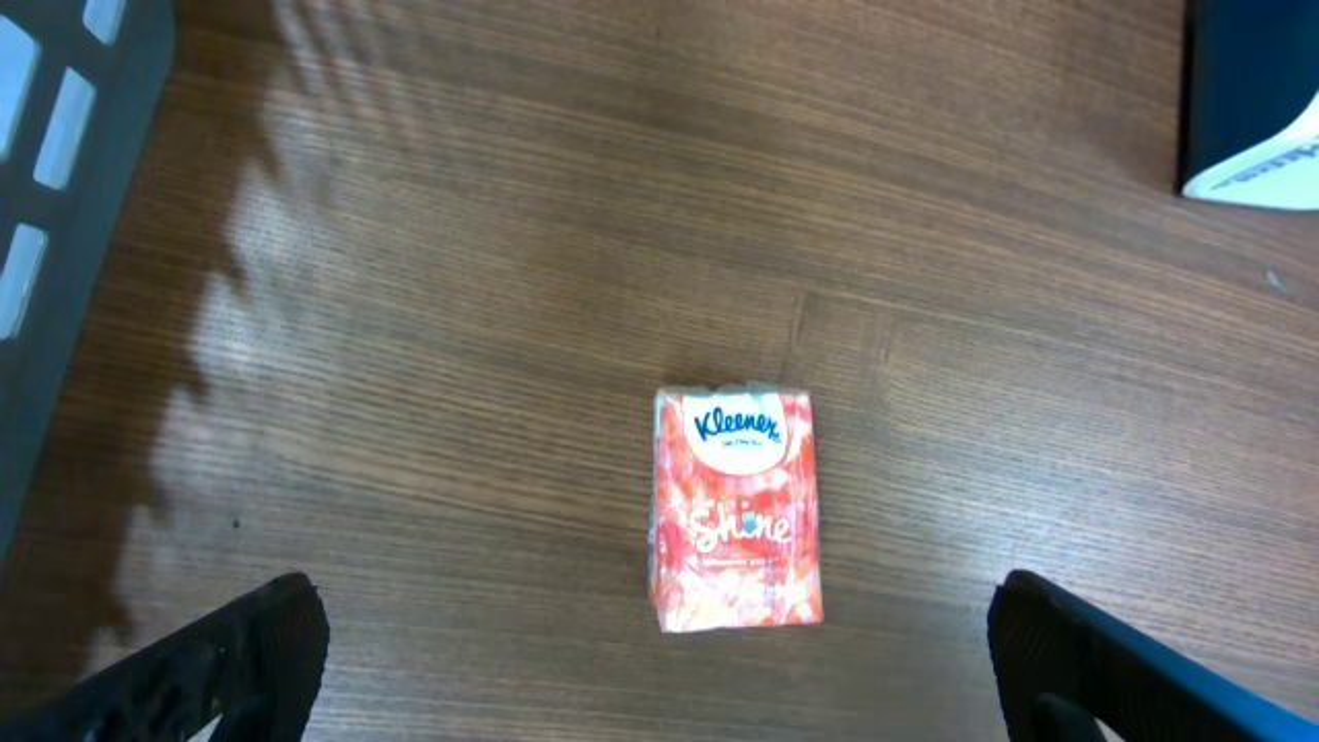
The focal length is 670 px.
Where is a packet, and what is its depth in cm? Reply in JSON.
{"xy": [734, 508], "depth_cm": 20.7}
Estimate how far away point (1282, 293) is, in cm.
29.3
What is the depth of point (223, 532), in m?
0.208
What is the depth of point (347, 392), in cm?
21.6
